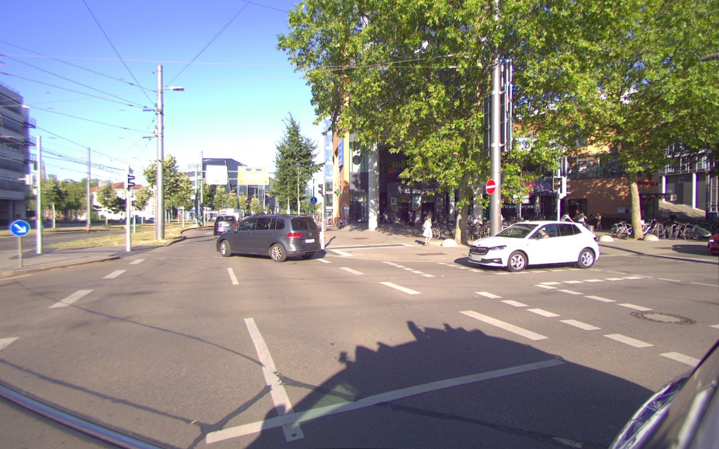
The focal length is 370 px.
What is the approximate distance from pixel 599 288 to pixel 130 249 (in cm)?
1618

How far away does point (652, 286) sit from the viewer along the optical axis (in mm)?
8006

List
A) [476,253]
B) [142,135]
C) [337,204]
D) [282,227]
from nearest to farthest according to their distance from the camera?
[476,253] → [282,227] → [142,135] → [337,204]

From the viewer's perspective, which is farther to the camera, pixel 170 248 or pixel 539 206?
pixel 539 206

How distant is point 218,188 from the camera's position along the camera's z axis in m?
62.5

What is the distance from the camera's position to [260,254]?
14438mm

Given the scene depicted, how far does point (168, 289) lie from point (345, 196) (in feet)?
122

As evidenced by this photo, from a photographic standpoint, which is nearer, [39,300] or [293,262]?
[39,300]

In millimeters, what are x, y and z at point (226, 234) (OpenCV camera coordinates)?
(-4902, 532, 14191)

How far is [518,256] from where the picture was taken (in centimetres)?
1069

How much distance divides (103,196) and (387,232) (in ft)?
137

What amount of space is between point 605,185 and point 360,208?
33.8 m

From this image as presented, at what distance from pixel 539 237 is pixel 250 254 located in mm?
10050

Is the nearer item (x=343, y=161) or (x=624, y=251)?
(x=624, y=251)

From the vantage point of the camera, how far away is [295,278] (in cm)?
880

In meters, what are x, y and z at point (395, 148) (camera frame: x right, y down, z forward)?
(2.14, -3.66, 19.66)

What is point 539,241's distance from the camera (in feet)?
35.6

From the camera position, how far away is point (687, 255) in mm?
14544

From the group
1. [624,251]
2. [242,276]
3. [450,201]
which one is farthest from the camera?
[450,201]

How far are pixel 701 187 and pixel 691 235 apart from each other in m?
65.6

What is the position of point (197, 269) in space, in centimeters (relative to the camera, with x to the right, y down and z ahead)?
(-428, 128, 1015)

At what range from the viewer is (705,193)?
70129 millimetres

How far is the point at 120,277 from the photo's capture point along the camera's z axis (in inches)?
342
